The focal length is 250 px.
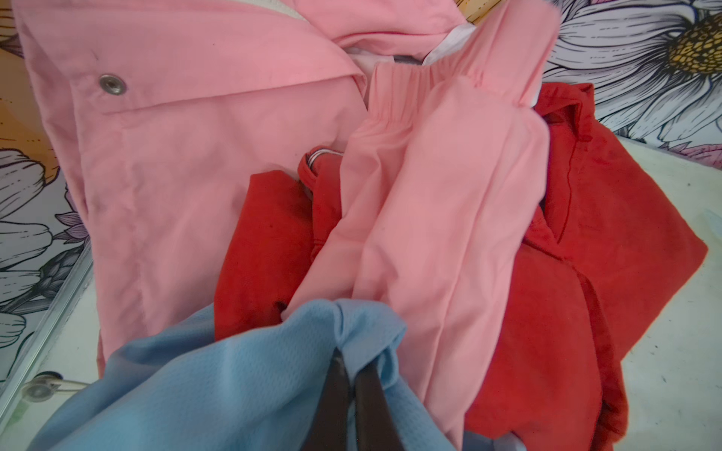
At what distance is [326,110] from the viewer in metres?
0.190

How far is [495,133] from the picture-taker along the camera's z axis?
9.9 cm

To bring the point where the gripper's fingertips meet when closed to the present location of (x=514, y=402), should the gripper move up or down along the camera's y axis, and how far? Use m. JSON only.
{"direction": "down", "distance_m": 0.041}

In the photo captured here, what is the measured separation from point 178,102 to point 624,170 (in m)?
0.504

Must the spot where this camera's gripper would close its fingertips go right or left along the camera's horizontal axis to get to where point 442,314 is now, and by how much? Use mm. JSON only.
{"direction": "right", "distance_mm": 37}

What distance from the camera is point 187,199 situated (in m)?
0.175

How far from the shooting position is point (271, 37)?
6.51 inches

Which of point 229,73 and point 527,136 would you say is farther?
point 229,73

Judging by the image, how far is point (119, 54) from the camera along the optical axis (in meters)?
0.142

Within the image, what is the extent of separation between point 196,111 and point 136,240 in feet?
0.290

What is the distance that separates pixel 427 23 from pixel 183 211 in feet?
0.864

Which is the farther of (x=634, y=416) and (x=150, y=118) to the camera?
(x=634, y=416)

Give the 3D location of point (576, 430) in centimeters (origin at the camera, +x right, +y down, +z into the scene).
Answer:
(13.7, 12.2, 15.5)

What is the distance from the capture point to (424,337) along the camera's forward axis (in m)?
0.101

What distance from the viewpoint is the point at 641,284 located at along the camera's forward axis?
0.921 ft

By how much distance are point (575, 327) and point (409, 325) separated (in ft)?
0.459

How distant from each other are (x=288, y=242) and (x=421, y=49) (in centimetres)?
22.9

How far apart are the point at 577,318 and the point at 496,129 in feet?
0.497

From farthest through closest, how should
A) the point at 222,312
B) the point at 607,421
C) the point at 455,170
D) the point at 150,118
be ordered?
the point at 607,421, the point at 150,118, the point at 222,312, the point at 455,170

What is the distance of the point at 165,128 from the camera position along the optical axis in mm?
167

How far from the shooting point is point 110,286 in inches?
6.04

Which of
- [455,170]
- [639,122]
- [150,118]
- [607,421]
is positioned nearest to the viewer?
[455,170]

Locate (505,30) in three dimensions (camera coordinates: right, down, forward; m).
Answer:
(0.060, -0.068, 0.098)

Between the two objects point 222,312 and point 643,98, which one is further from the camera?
point 643,98

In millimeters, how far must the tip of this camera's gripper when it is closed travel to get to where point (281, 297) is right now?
57

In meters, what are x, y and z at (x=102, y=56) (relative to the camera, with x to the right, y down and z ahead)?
(-0.138, -0.084, 0.140)

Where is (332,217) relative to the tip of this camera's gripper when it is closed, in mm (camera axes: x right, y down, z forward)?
(-12, -51, 63)
